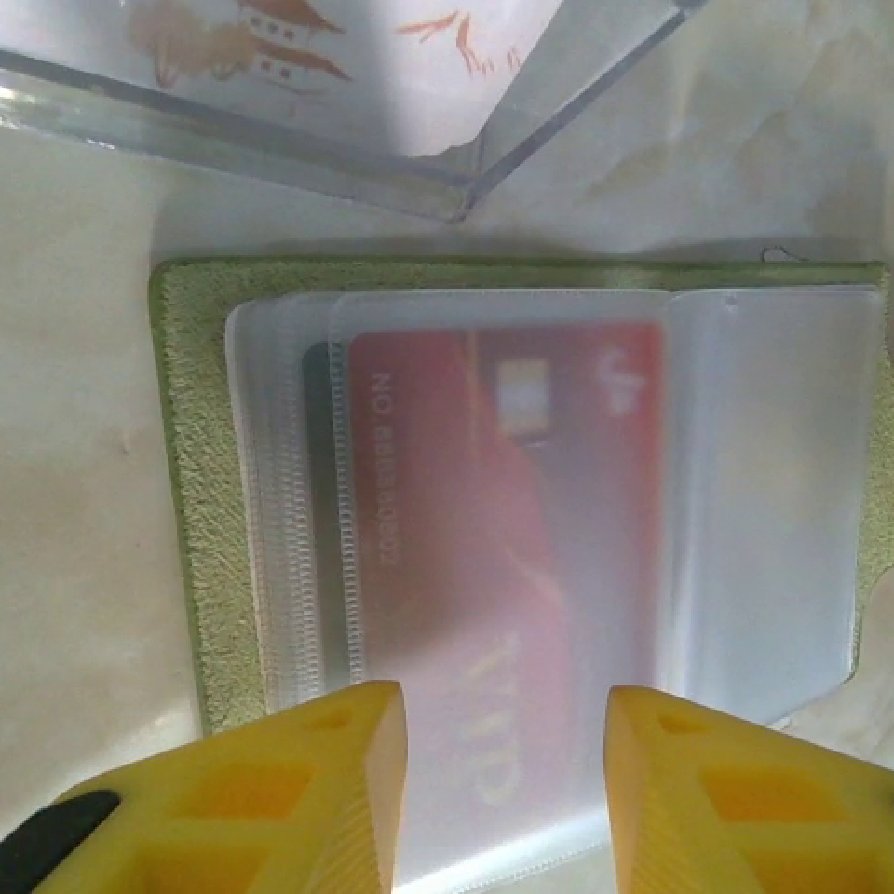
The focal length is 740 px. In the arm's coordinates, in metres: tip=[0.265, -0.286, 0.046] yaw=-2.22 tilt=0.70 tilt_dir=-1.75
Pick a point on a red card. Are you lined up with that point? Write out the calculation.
Red card: at (492, 503)
Going straight down, the gripper lands at: (436, 671)
Gap right in the picture ≈ 0.010 m
Gap up in the picture ≈ 0.024 m
Picture right, in the arm's axes = (cos(yaw), sin(yaw)) = (cos(-2.22), sin(-2.22)) = (-0.605, -0.797)
Picture up, in the arm's axes = (-sin(yaw), cos(yaw)) = (0.797, -0.605)
Move = gap right × picture right + gap up × picture up = 0.010 × (-0.605, -0.797) + 0.024 × (0.797, -0.605) = (0.013, -0.022) m
Goal = tip + move = (0.265, -0.286) + (0.013, -0.022) = (0.278, -0.308) m
Length of the move = √(0.013² + (-0.022)²) = 0.026 m
Lined up (within 0.02 m)? 0.026 ≥ 0.02, so no
